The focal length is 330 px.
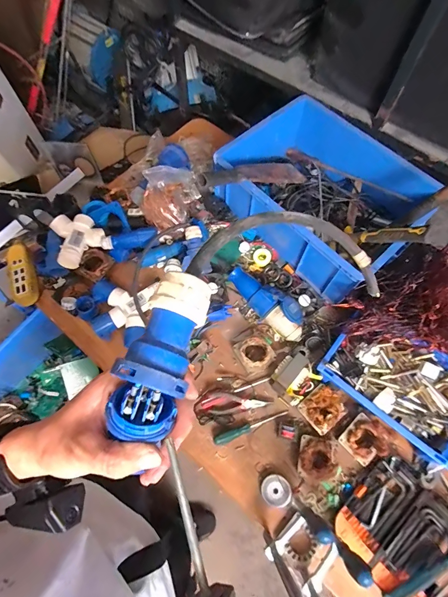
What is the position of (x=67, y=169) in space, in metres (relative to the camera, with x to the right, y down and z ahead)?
(-0.655, -0.541, 1.362)

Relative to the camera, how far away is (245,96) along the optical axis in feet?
5.95

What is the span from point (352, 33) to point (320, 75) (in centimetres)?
12.4

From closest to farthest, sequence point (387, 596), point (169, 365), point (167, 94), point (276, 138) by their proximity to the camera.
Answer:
1. point (169, 365)
2. point (387, 596)
3. point (276, 138)
4. point (167, 94)

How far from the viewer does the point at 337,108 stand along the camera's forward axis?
0.90 meters

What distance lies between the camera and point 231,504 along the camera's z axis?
1.29 metres

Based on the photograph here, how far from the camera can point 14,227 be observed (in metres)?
1.22

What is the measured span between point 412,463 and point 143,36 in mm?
1927

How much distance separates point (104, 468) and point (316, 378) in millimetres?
612

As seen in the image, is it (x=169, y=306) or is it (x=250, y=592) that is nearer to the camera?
(x=169, y=306)

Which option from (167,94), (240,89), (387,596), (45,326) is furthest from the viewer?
(240,89)

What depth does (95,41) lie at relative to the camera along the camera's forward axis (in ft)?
5.54

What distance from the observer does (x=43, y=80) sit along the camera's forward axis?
148.4 cm

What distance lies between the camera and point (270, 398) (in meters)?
0.78

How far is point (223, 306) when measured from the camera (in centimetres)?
82.0

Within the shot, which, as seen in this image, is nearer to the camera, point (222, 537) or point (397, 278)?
point (397, 278)

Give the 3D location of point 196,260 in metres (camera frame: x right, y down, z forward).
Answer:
(-0.020, -0.028, 0.245)

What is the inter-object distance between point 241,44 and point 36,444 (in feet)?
3.71

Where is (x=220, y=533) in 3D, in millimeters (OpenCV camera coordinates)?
(-13, 915, 1266)

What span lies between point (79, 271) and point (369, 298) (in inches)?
27.62

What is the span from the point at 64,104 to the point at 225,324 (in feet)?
4.84

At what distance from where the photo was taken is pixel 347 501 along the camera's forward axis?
68.3cm

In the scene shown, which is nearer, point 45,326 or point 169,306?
point 169,306
